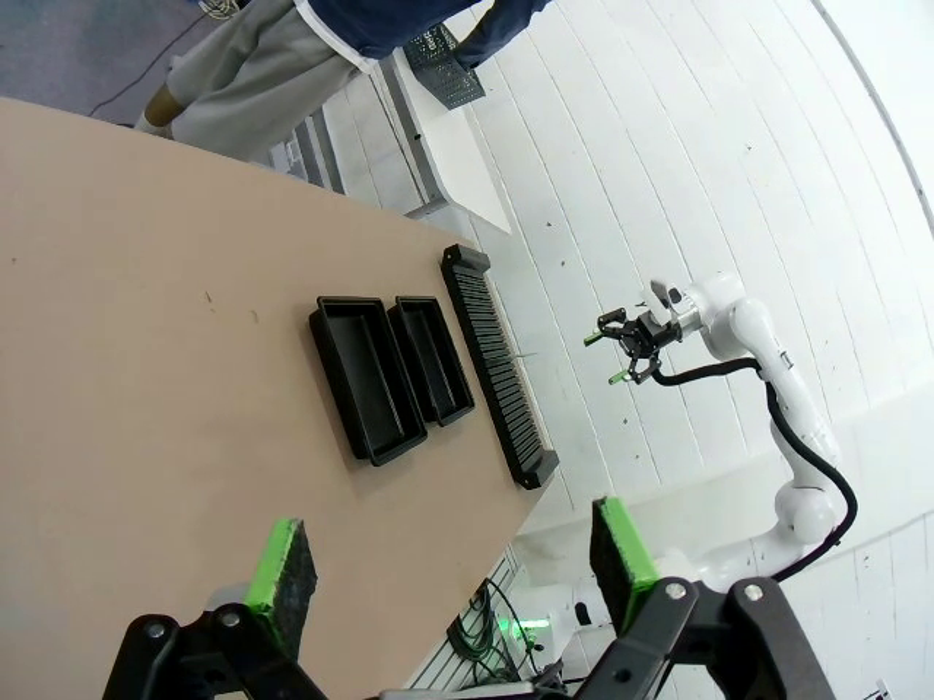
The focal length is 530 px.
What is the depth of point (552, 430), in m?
2.178
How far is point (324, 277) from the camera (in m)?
0.617
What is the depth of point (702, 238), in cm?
191.8
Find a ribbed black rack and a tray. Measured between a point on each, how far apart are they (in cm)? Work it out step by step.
Ribbed black rack: at (533, 463), depth ≈ 100.0 cm
Tray: at (361, 360), depth ≈ 62.6 cm
Offset across the image ≈ 32.5 cm
Depth offset = 100.0 − 62.6 = 37.4 cm
Total distance = √(offset across the image² + depth offset²) = √(32.5² + 37.4²) = 49.5 cm
